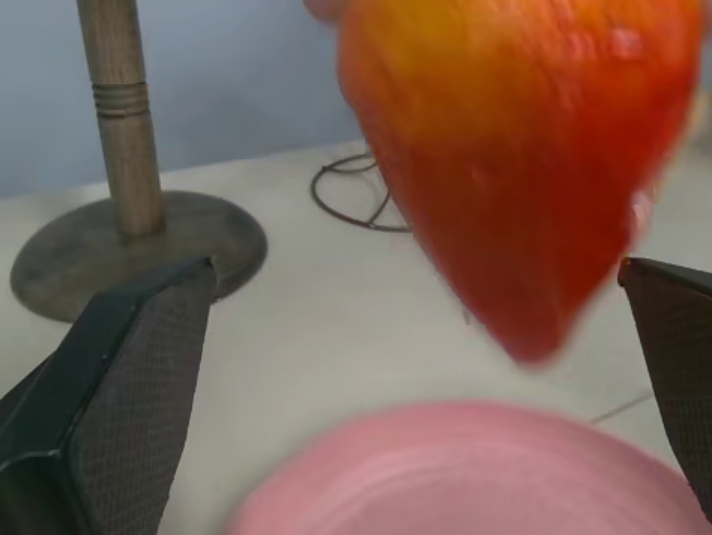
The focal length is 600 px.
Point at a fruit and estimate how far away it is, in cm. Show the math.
Pixel: (524, 129)
Edge pixels: (383, 176), (700, 33)
Size in the image = √((700 - 383)² + (176 - 33)²) = 348 px
Physical size ≈ 5.0 cm
Depth = focal length · physical size / size in the image = 600 · 5.0 / 348 = 8.6 cm
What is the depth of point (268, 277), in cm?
38.3
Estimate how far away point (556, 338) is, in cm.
10.2
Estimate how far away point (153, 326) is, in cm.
7.6
